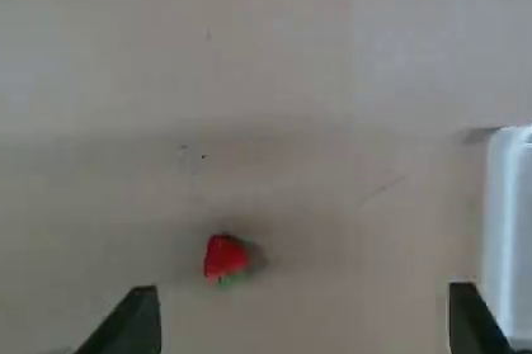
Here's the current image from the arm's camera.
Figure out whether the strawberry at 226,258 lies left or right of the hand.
left
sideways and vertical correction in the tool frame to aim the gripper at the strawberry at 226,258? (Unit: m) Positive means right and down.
[-0.067, 0.065]
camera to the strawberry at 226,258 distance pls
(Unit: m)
0.338
